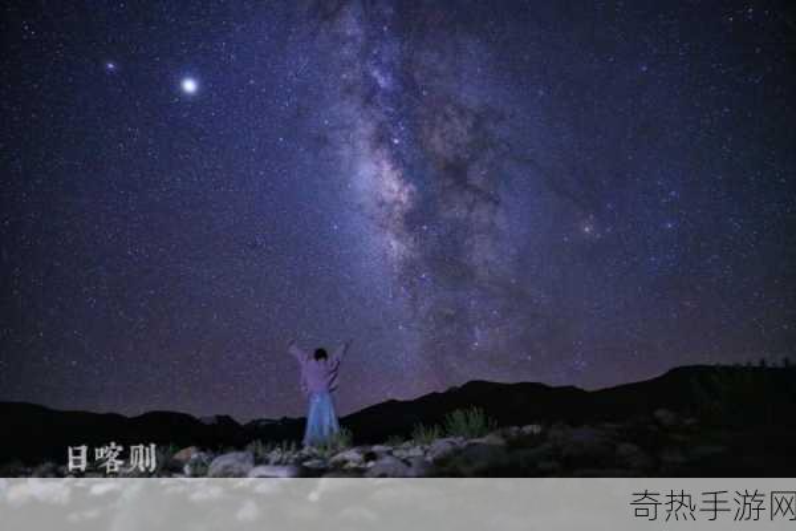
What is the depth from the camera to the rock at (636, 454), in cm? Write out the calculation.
Edges: (617, 444), (649, 467)
Real size across the view ≈ 40.4 cm
Apparent size = √((649 − 617)² + (467 − 444)²) = 39 px
Focal length ≈ 630 px
Distance from the camera = focal length × real size / apparent size = 630 × 40.4 / 39 = 652.6 cm
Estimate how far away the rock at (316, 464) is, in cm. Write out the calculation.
Edges: (301, 464), (327, 464)
Real size across the view ≈ 36.4 cm
Apparent size = 327 − 301 = 26 px
Distance from the camera = focal length × real size / apparent size = 630 × 36.4 / 26 = 882.0 cm
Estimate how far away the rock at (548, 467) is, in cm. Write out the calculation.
Edges: (538, 471), (559, 463)
Real size across the view ≈ 22.5 cm
Apparent size = √((559 − 538)² + (471 − 463)²) = 22 px
Distance from the camera = focal length × real size / apparent size = 630 × 22.5 / 22 = 644.3 cm
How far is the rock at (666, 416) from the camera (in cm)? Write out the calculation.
Edges: (653, 417), (678, 417)
Real size across the view ≈ 32.8 cm
Apparent size = 678 − 653 = 25 px
Distance from the camera = focal length × real size / apparent size = 630 × 32.8 / 25 = 826.6 cm
